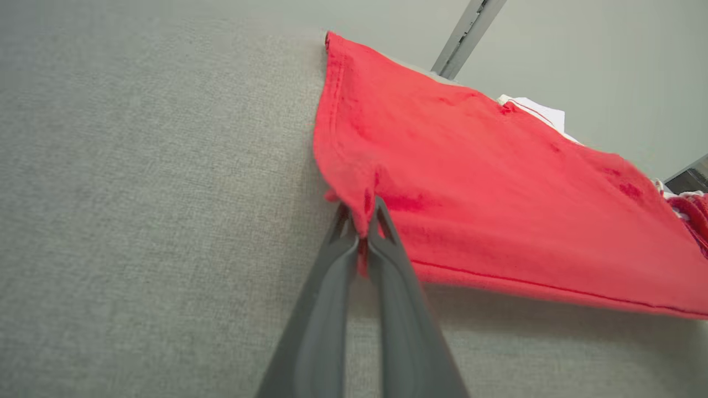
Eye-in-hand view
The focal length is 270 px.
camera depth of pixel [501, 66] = 745 millimeters.
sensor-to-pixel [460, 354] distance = 150 millimeters.
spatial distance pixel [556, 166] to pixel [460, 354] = 246 millimeters.
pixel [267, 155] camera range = 180 millimeters.
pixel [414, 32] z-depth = 686 millimeters.
